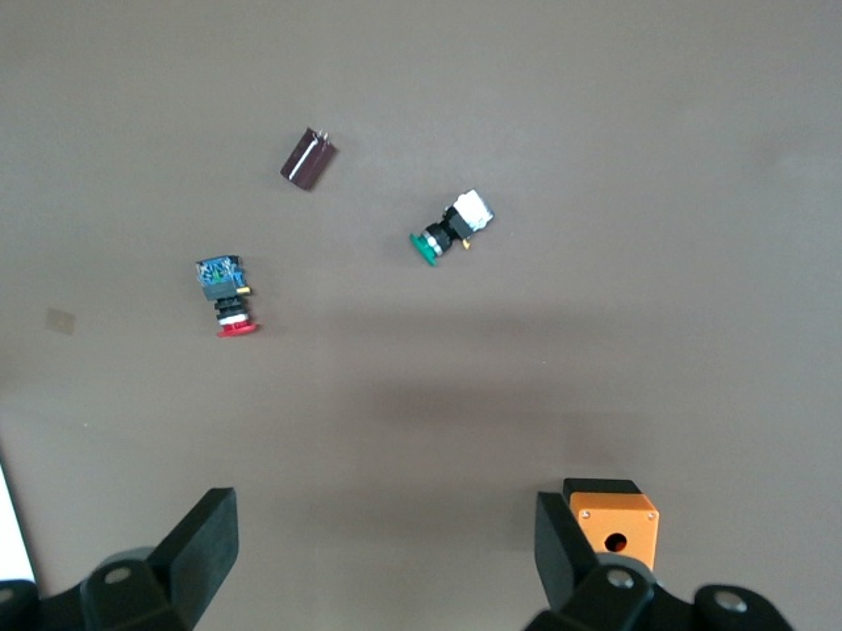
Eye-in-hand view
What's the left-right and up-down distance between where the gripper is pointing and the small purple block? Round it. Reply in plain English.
Aiming the tool tip at the small purple block without moving forward requires 4 inches to the left and 7 inches up.
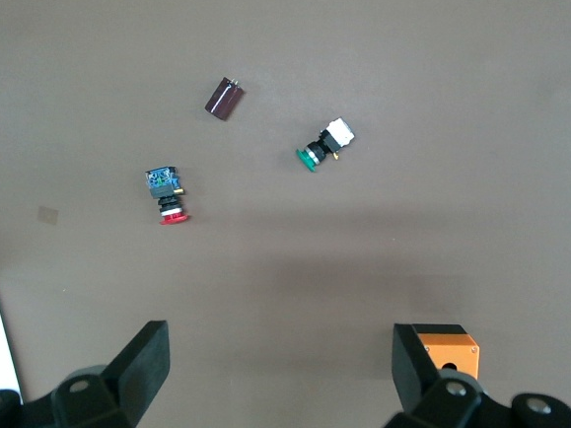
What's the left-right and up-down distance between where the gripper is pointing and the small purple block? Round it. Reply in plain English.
Aiming the tool tip at the small purple block without moving forward requires 4 inches to the left and 6 inches up.
